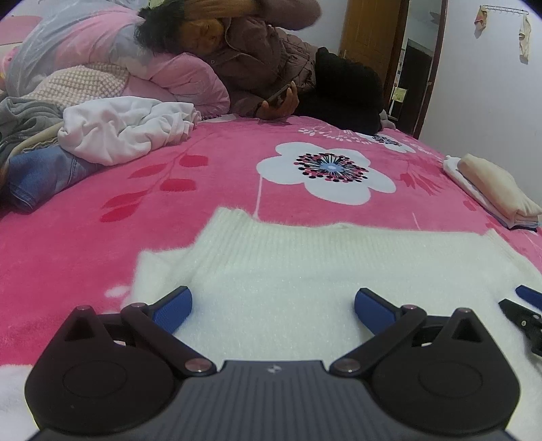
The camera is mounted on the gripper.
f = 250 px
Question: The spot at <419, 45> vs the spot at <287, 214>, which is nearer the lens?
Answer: The spot at <287, 214>.

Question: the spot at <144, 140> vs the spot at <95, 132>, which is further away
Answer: The spot at <144, 140>.

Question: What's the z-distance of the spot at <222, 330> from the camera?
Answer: 122 mm.

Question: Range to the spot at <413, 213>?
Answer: 335 mm.

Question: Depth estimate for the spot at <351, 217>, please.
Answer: 296 mm.

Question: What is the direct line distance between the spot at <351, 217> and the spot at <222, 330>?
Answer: 223 mm.

